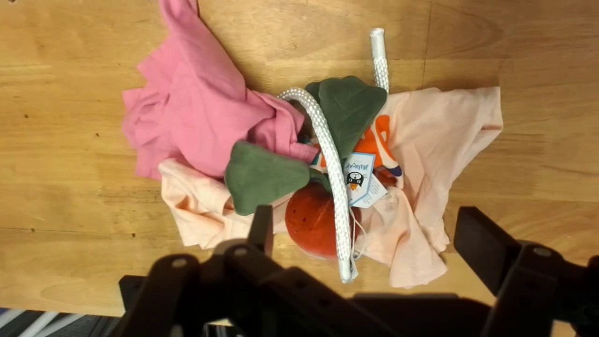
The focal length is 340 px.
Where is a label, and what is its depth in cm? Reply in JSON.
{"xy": [361, 164], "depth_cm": 33.7}
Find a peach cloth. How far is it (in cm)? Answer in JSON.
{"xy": [430, 136], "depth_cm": 34.7}
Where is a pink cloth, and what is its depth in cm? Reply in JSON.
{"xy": [201, 103], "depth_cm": 31.5}
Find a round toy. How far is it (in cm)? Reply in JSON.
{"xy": [309, 222], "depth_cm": 34.3}
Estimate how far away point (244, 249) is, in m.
0.114
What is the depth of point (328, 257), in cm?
35.6
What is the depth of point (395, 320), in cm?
8.4
